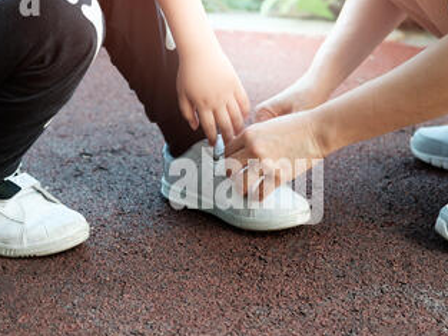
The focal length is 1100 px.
Query: Less than 0.6m between the lens and the shoe sole at pixel x=241, y=220?
A: No B: Yes
Result: A
Query: Depth to pixel x=112, y=162, please.
A: 1.1m B: 1.6m C: 2.3m
Result: B
Query: Distance of pixel x=268, y=275 from camera < 0.6m?
A: No B: Yes
Result: A
Query: If I drew a straight line from pixel x=348, y=153 to the shoe sole at pixel x=241, y=220, how long would it be?
A: 0.1m B: 0.2m C: 0.3m
Result: C
Query: From where this photo was taken, how far away is pixel x=96, y=266?
A: 1.3m B: 0.5m C: 0.8m D: 0.3m
Result: A
Query: Is pixel x=348, y=153 more than 0.81m from where the picture was taken?
A: No B: Yes
Result: B
Query: How far apart, point to point, are pixel x=112, y=162 and pixel x=268, y=275?
A: 0.4m B: 0.7m
Result: A
